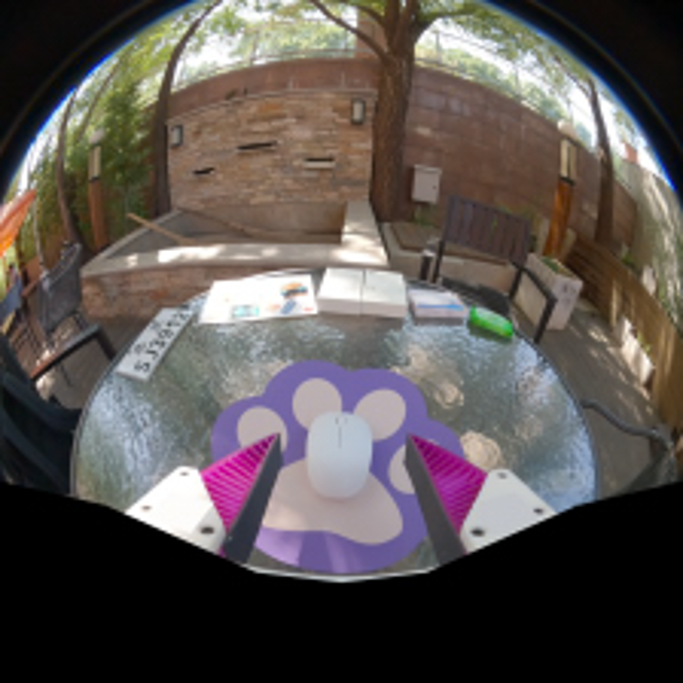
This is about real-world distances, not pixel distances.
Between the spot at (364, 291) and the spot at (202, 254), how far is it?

129.3 centimeters.

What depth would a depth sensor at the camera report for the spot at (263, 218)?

288.0 centimeters.

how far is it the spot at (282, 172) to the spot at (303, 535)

318.7 centimeters.

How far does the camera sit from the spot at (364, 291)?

46.1 centimeters.

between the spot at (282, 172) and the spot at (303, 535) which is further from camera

The spot at (282, 172).

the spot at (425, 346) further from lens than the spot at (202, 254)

No.

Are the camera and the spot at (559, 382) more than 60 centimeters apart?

No.

